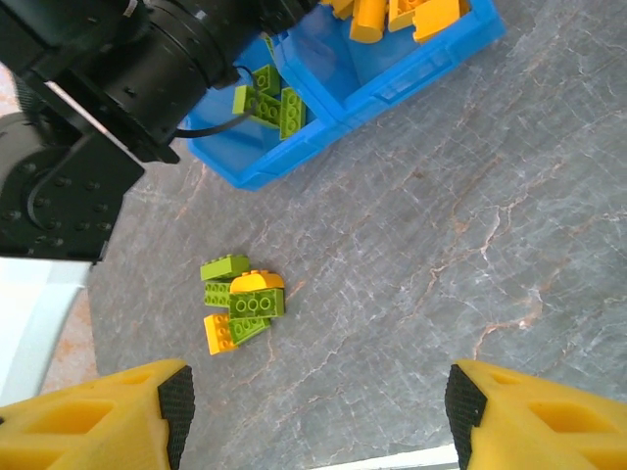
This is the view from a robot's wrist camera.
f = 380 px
Can you tell me whether the olive-green lego located at (292, 107) or the blue bin located at (349, 80) is closer to the gripper's fingertips?
blue bin
To end up at the blue bin located at (349, 80), should the green brick located at (229, 266) be nudged left or right?
right
From the green brick located at (229, 266), is the olive-green lego located at (292, 107) down or up in the frame?
up
